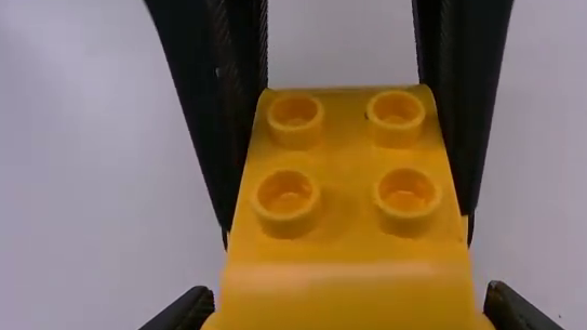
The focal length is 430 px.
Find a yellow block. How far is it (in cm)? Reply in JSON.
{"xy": [348, 305], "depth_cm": 5.4}
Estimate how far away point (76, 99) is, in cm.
16.6
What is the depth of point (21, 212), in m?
0.130
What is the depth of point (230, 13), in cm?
7.4
